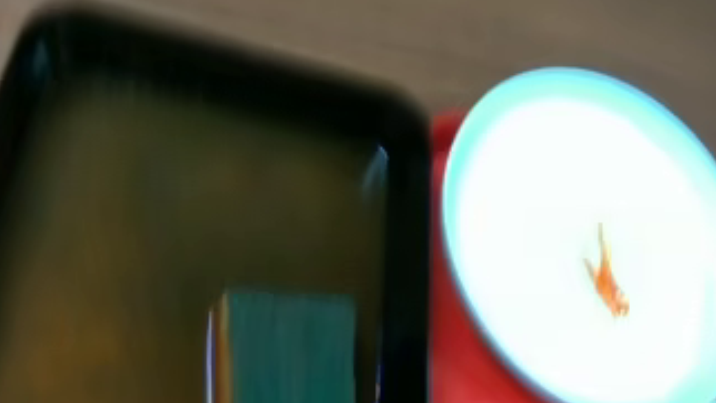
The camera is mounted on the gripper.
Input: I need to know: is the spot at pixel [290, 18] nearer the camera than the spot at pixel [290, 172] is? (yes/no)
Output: no
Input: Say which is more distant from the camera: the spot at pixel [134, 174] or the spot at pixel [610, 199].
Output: the spot at pixel [610, 199]
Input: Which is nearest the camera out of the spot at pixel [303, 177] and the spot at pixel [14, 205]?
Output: the spot at pixel [14, 205]
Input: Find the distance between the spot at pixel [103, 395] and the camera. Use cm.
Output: about 27.4 cm
